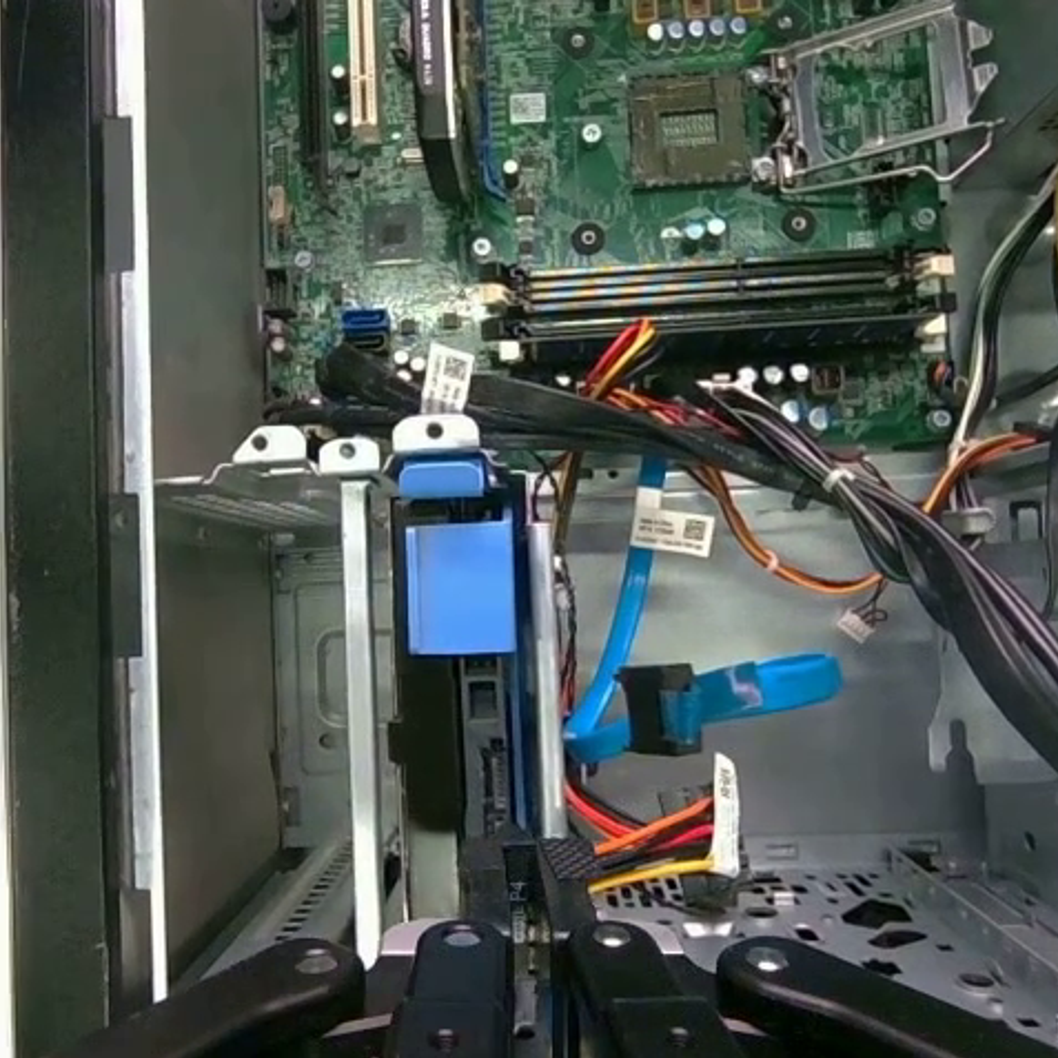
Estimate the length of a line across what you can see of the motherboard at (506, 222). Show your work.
Real span ≈ 24.4 cm
Edge pixels: (265, 222), (943, 222)
Span in pixels = 943 − 265 = 678 px
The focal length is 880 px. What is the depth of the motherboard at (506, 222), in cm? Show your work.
Depth = focal length × real span / span in pixels = 880 × 24.4 / 678 = 31.7 cm
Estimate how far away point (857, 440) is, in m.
0.308
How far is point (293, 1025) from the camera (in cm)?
10.0
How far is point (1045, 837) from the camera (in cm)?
26.9
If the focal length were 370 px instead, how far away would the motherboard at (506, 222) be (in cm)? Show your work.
Depth = focal length × real span / span in pixels = 370 × 24.4 / 678 = 13.3 cm
